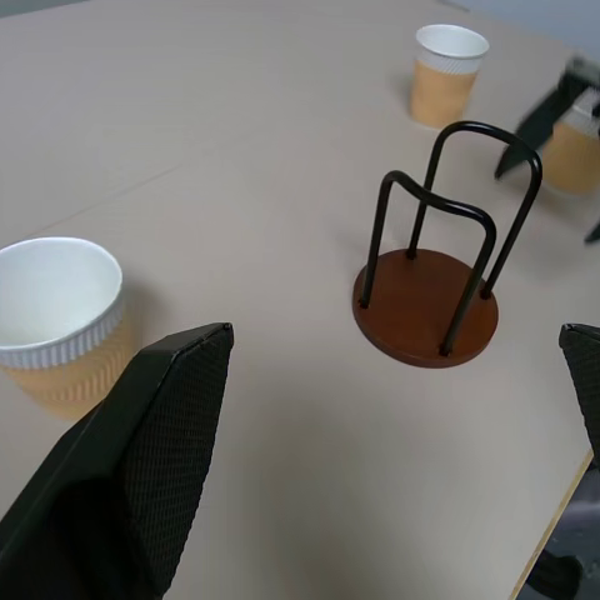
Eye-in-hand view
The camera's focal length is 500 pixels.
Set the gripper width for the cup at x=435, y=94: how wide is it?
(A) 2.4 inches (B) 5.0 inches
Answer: A
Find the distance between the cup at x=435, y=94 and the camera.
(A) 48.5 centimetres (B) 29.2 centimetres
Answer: A
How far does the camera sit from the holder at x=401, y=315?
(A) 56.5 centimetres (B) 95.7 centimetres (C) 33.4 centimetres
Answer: C
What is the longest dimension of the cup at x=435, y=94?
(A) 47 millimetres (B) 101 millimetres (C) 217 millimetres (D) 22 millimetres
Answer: B
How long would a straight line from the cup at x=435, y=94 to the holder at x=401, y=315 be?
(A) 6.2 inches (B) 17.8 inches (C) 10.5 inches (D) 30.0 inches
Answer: C
